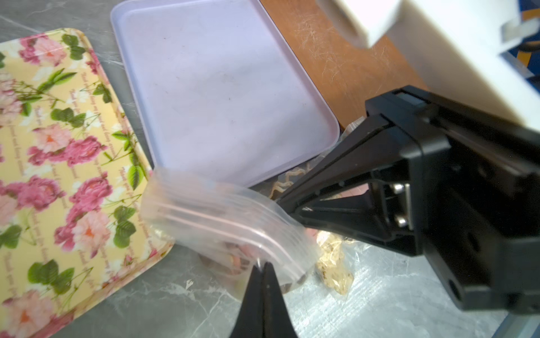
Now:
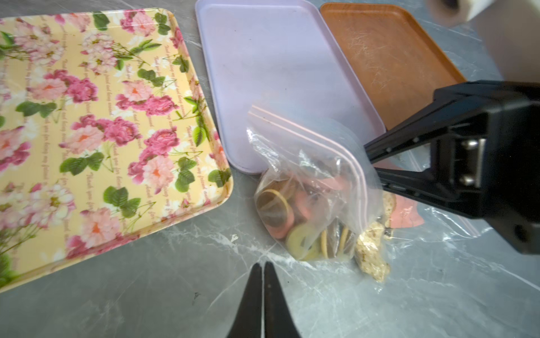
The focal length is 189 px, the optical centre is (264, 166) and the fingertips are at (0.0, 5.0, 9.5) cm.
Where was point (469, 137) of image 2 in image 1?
[393, 182]
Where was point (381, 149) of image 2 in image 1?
[309, 194]
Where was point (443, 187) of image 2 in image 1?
[380, 223]
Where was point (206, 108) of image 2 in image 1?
[136, 143]
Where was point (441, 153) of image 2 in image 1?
[373, 187]
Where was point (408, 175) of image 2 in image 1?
[346, 206]
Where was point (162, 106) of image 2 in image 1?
[87, 150]
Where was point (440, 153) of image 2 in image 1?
[372, 187]
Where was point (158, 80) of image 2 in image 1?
[77, 119]
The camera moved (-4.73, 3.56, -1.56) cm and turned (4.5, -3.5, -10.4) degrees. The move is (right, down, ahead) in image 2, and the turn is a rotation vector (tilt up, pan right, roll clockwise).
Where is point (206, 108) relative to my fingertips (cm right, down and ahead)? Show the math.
In image 1: (136, 143)
Lens distortion: small
With the camera's turn undone = (136, 143) rotated by (-4.5, 3.5, 10.4) degrees = (158, 138)
Disparity in x = 158 - 206 = -48 px
Pixels from centre = 158 - 264 = -106 px
Depth = (focal length * move right - pixels from centre * move ahead) / disparity = (189 * (-4.73) - (-106) * (-1.56)) / (-48) = (-893.97 - 165.36) / (-48) = -1059.33 / (-48) = 22.1 cm
Right of the camera: about -6.8 cm
Down from the camera: about -6.3 cm
Offset = (right, down, depth) - fingertips = (-6.8, -6.3, 22.1) - (0.0, 5.0, 9.5) = (-6.8, -11.3, 12.6) cm
Would the fingertips close on that exact spot? no
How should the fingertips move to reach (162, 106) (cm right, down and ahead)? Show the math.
In image 1: (87, 150)
Lens distortion: small
With the camera's turn undone = (87, 150) rotated by (-4.5, 3.5, 10.4) degrees = (113, 137)
Disparity in x = 113 - 162 = -49 px
Pixels from centre = 113 - 264 = -151 px
Depth = (focal length * move right - pixels from centre * move ahead) / disparity = (189 * (-4.73) - (-151) * (-1.56)) / (-49) = (-893.97 - 235.56) / (-49) = -1129.53 / (-49) = 23.1 cm
Right of the camera: about -12.4 cm
Down from the camera: about -6.9 cm
Offset = (right, down, depth) - fingertips = (-12.4, -6.9, 23.1) - (0.0, 5.0, 9.5) = (-12.4, -11.9, 13.6) cm
Would the fingertips close on that exact spot? no
